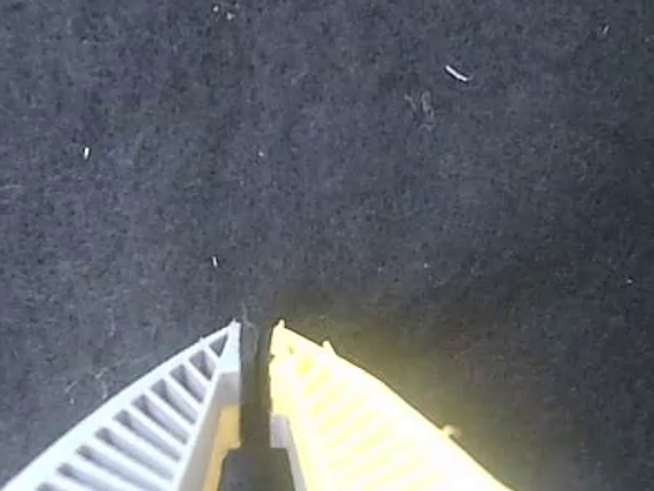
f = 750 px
pixel (586, 37) camera distance: 133 millimeters
pixel (540, 127) camera depth: 133 millimeters
range to pixel (233, 378): 110 millimeters
true distance pixel (233, 378) to pixel (212, 160): 43 millimeters
3D distance between pixel (29, 60) and pixel (586, 37): 100 millimeters
pixel (212, 160) distance from lens: 134 millimeters
